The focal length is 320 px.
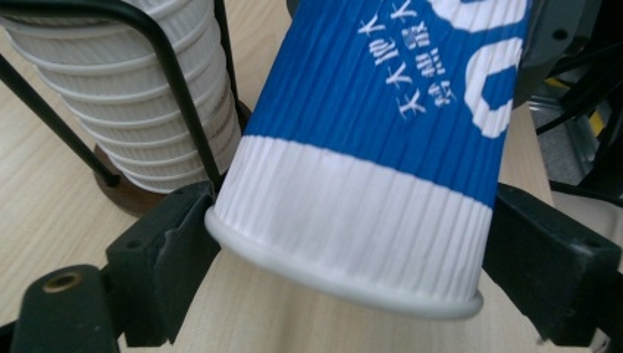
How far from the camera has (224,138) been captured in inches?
7.16

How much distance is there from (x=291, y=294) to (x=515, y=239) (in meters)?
0.132

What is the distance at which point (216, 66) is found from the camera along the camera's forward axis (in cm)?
15.1

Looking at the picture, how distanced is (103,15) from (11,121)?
20.2cm

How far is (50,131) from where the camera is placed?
22.4 centimetres

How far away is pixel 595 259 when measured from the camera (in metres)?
0.053

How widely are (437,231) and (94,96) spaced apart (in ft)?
0.442

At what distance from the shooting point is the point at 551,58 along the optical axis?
0.075m

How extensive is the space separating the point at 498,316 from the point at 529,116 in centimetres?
18.0

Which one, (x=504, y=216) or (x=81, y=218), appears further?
(x=81, y=218)

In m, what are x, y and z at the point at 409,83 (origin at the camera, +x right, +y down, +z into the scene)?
(0.017, -0.016, 0.056)

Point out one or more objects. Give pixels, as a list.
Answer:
- black wire holder (177, 88)

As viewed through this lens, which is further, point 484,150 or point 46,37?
point 46,37

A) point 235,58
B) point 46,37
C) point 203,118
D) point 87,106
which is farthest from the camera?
point 235,58

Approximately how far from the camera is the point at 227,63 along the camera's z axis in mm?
171

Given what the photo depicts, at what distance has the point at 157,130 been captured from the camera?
0.147 metres

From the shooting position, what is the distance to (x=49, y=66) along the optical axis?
0.113 m

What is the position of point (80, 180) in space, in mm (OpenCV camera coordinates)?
(-150, 2, 205)
